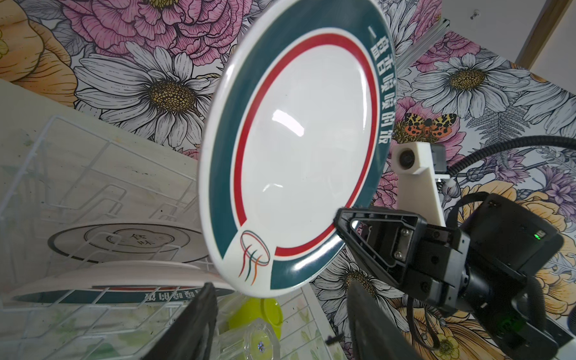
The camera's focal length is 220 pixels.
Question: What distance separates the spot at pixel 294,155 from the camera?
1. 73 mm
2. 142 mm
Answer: 2.

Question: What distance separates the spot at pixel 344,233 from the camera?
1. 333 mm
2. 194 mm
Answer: 2.

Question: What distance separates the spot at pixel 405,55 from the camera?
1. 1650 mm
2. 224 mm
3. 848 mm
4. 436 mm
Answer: 3.

